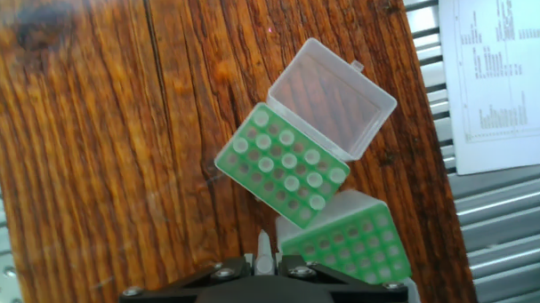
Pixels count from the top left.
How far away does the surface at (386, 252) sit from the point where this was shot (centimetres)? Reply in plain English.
The surface at (386, 252) appears at a camera distance of 43.2 cm.
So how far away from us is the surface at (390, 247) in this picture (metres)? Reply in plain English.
The surface at (390, 247) sits 0.433 m from the camera.
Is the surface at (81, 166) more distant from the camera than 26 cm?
Yes.
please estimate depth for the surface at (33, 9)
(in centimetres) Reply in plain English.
In camera coordinates, the surface at (33, 9) has a depth of 55.4 cm.
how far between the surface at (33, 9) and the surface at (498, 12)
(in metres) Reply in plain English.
Taking depth into account, the surface at (33, 9) and the surface at (498, 12) are 0.650 m apart.
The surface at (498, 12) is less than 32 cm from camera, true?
No.
